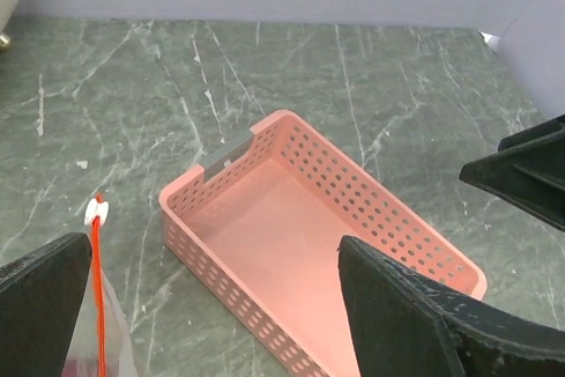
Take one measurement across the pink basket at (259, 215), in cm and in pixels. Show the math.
Real span ≈ 21.5 cm
Opposite edges: (247, 328), (376, 183)
Span in pixels = sqrt((376 - 247)^2 + (328 - 183)^2) = 194 px
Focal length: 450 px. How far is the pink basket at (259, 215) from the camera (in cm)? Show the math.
Distance from the camera = focal length * real span / span in pixels = 450 * 21.5 / 194 = 49.9 cm
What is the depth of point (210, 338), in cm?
45.6
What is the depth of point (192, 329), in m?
0.457
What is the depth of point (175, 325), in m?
0.456
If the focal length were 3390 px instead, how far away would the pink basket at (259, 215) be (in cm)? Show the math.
Distance from the camera = focal length * real span / span in pixels = 3390 * 21.5 / 194 = 375.7 cm
